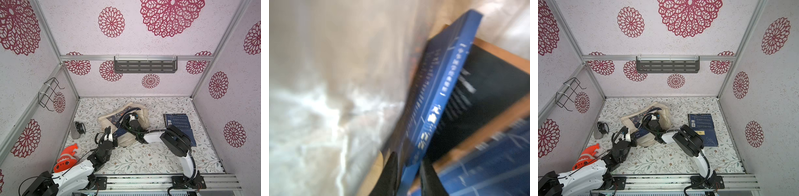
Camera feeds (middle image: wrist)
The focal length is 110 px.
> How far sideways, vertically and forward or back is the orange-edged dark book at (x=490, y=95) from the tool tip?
6.3 cm right, 5.0 cm up and 1.5 cm forward.
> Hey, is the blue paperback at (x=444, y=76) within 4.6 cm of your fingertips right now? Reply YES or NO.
NO
